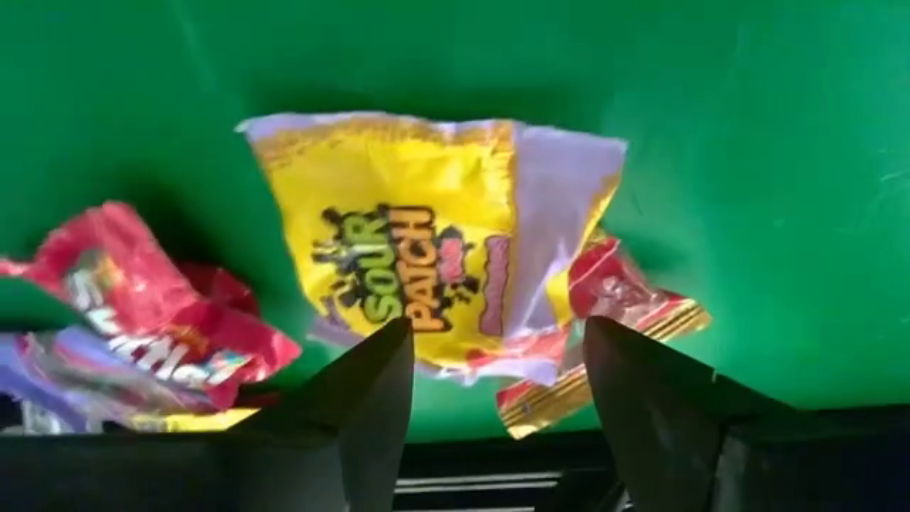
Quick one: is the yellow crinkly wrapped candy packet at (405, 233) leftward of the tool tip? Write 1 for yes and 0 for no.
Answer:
1
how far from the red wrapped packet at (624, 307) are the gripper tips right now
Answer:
3.4 cm from the fingertips.
